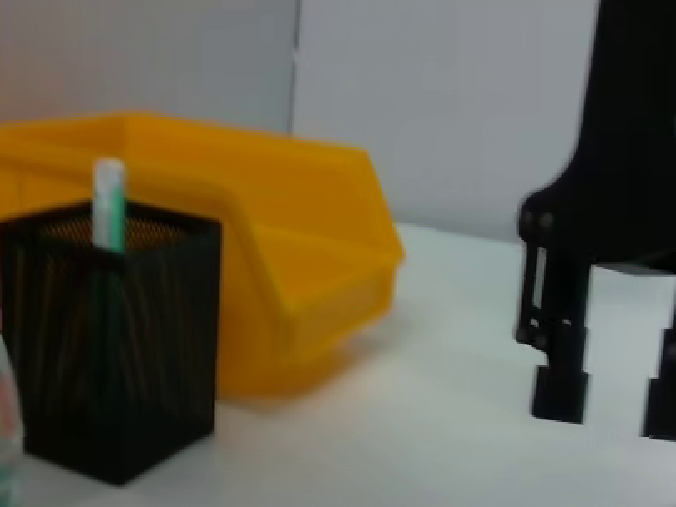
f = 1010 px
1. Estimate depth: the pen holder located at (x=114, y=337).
0.422 meters
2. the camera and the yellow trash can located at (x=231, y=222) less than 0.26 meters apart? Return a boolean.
False
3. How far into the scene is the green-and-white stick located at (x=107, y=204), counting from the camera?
0.470 meters
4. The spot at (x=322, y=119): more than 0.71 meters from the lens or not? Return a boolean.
True
